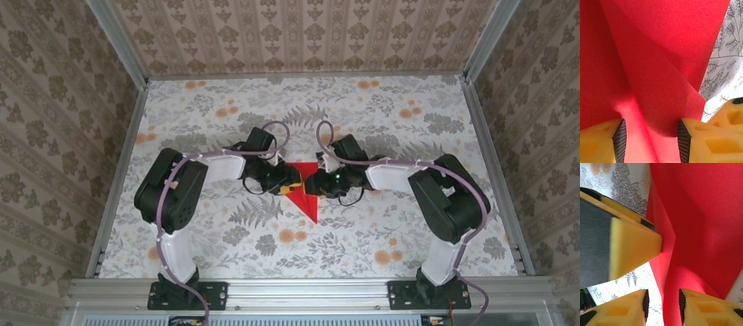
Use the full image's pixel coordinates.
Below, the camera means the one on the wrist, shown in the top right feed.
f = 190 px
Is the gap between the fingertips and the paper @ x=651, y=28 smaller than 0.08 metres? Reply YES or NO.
YES

